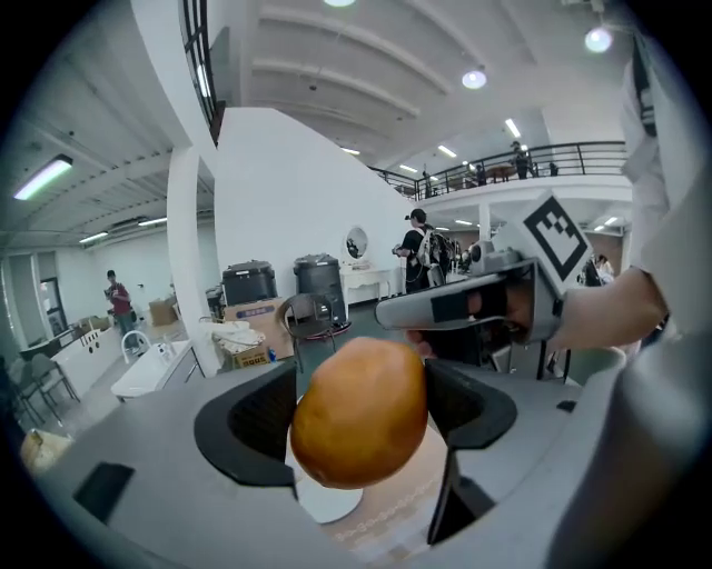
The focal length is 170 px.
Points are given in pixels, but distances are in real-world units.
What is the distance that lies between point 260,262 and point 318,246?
1035mm

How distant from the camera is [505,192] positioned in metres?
3.033

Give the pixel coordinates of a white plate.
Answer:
(329, 506)

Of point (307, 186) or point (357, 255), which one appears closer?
point (307, 186)

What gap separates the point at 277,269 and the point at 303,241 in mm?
579

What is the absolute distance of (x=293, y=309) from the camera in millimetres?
1732

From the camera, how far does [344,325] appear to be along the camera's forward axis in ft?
7.628

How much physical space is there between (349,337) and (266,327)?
1062mm

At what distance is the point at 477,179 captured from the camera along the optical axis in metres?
4.047

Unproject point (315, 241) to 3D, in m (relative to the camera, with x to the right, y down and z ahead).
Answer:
(-0.697, -0.655, 2.608)

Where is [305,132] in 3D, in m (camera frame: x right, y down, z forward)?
(-0.888, -2.494, 2.175)

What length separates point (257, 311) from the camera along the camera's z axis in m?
1.524

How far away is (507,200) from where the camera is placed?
10.005 feet

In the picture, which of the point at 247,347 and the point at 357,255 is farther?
the point at 357,255

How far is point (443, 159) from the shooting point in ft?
20.392

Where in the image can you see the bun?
(358, 412)

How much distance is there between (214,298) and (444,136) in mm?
7792

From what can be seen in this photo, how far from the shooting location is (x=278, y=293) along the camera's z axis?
240.1cm

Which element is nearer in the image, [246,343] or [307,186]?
[246,343]
